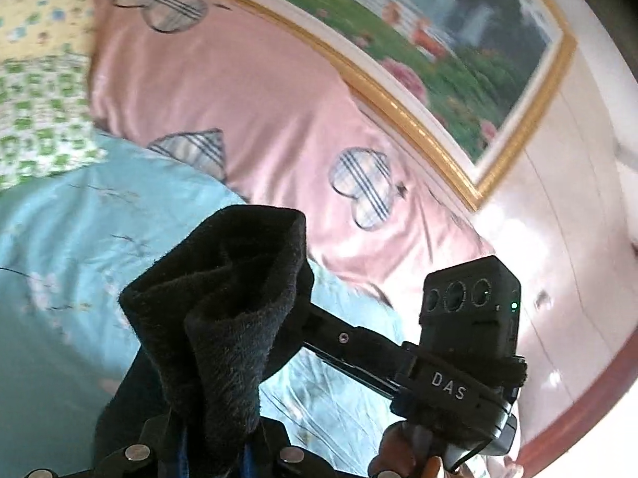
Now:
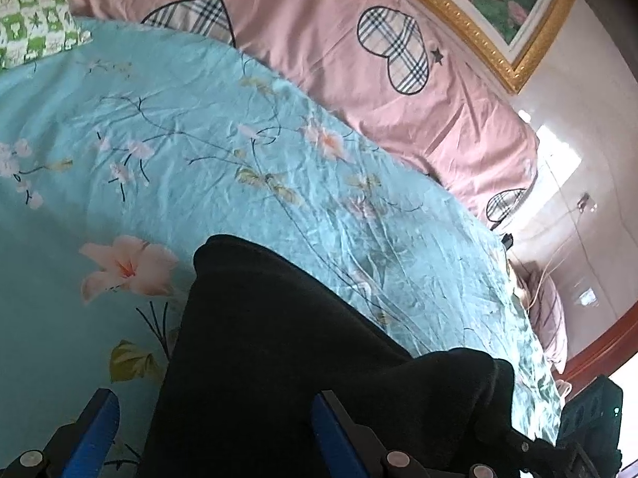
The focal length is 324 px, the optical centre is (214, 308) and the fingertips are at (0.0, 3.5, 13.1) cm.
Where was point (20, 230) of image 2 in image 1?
[55, 359]
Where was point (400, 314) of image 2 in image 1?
[322, 433]
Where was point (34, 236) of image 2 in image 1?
[66, 366]
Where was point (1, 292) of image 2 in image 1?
[48, 406]
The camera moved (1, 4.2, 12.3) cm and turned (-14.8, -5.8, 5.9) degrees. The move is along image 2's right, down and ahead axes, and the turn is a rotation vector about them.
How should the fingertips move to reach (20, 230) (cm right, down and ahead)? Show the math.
In image 1: (55, 359)
Lens distortion: too large to triangulate
Estimated depth: about 18.9 cm
Right of the camera: about -13.4 cm
Down from the camera: about -5.3 cm
Offset = (right, down, depth) - fingertips = (-13.4, -5.3, 18.9) - (0.0, 3.5, 13.1) = (-13.4, -8.8, 5.8) cm
Between the fingers? no
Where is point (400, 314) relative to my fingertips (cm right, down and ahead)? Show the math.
In image 1: (322, 433)
Lens distortion: too large to triangulate
Estimated depth: about 30.0 cm
Right of the camera: about 19.6 cm
Down from the camera: about 0.6 cm
Offset = (right, down, depth) - fingertips = (19.6, 0.6, 30.0) - (0.0, 3.5, 13.1) = (19.6, -2.9, 16.9) cm
Between the fingers? no
